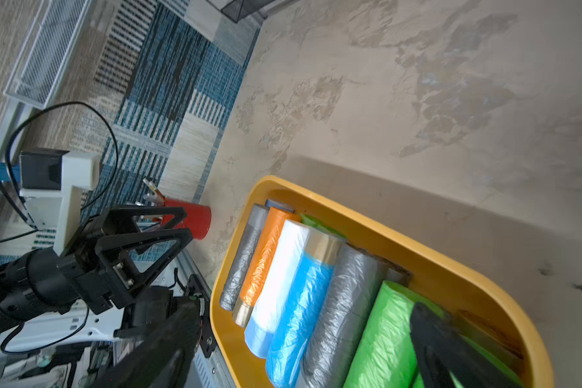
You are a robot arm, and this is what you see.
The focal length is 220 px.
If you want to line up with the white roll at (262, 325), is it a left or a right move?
left
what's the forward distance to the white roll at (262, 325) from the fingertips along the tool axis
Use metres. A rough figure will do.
0.10 m
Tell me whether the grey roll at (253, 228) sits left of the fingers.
yep
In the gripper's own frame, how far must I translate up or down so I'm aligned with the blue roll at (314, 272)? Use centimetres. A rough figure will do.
down: 9 cm
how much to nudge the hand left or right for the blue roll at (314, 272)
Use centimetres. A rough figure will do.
right: 1 cm
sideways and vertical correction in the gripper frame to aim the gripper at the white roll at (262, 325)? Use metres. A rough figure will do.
left: 0.05 m; down: 0.16 m
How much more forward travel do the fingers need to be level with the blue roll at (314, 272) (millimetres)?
109 mm
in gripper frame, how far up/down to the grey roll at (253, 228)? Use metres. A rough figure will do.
down: 0.10 m
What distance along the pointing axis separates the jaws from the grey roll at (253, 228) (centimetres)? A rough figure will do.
20 cm
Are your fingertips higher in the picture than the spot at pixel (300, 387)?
yep
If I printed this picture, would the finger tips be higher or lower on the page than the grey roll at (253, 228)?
lower
